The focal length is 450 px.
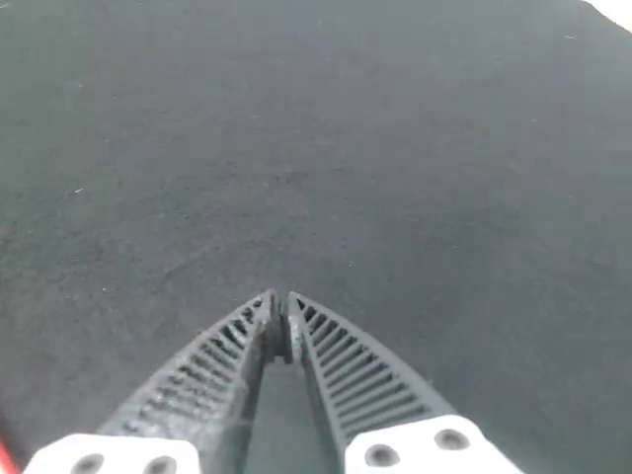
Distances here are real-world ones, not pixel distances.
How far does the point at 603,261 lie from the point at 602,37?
17.1 centimetres

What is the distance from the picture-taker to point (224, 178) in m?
0.226

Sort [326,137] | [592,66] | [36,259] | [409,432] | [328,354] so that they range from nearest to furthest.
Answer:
[409,432], [328,354], [36,259], [326,137], [592,66]

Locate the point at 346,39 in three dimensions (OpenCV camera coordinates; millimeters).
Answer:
(22, -120, 283)

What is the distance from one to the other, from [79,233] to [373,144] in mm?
151

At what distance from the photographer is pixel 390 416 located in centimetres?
8.3

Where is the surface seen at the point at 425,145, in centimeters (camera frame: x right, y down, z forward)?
(6.1, -4.5, 24.0)

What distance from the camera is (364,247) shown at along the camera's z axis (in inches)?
8.16

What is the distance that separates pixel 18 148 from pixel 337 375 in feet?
0.723

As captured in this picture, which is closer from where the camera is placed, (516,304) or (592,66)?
(516,304)

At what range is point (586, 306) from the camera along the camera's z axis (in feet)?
0.639

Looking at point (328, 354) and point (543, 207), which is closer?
point (328, 354)

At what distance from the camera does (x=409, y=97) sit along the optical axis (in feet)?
0.847

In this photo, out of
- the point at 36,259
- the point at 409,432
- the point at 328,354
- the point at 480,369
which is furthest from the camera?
the point at 36,259

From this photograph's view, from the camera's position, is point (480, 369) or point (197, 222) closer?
point (480, 369)

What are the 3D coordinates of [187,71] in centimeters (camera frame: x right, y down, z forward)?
(-7.3, -9.3, 26.5)

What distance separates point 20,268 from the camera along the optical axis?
19.8 cm

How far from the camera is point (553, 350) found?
18.5cm

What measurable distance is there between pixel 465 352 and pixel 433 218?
6.4 cm

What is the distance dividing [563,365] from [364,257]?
0.298ft

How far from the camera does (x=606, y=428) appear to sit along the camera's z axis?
17.0cm

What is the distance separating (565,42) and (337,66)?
0.485 feet

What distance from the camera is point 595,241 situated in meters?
0.212
